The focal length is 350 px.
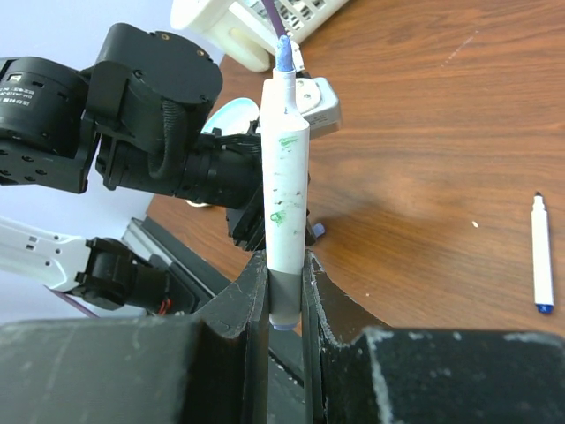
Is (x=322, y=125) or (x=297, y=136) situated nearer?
(x=297, y=136)

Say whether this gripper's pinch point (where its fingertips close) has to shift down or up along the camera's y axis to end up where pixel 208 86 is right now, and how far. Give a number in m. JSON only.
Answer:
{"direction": "up", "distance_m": 0.097}

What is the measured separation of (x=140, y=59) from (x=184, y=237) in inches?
17.50

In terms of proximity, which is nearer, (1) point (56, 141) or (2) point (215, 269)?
(1) point (56, 141)

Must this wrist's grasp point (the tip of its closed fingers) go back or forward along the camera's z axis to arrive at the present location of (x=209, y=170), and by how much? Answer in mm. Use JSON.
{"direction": "forward", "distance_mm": 122}

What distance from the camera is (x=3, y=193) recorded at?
2.082ft

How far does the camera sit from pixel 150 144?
0.225 meters

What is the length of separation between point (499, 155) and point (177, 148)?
0.836ft

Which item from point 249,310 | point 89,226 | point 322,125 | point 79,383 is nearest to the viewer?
point 79,383

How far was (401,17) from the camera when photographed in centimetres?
42.9

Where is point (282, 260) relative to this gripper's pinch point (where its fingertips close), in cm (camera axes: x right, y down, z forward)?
(-0.1, -0.4, -3.3)

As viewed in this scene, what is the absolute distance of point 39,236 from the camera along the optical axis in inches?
16.78

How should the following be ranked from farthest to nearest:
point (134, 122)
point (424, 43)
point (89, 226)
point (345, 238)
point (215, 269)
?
1. point (89, 226)
2. point (215, 269)
3. point (424, 43)
4. point (345, 238)
5. point (134, 122)

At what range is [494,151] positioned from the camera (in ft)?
0.949

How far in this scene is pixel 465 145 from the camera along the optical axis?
0.310 m

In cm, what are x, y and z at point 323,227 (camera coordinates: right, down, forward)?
(3.8, 1.1, 38.9)

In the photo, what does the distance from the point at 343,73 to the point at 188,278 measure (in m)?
0.378

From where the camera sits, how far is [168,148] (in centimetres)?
21.9

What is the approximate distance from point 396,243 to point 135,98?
0.798 feet

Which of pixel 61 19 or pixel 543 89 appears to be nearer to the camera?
pixel 543 89

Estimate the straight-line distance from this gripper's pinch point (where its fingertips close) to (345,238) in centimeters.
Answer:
22.3

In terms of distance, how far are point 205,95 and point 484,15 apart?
313 millimetres

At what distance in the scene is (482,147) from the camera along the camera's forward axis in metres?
0.299

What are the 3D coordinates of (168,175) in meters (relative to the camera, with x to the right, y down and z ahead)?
(-0.087, -0.030, 0.248)

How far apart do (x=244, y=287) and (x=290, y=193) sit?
31 millimetres

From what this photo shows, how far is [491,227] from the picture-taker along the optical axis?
270 mm

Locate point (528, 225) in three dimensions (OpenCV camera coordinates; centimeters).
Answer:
(17.6, 0.6, 25.4)
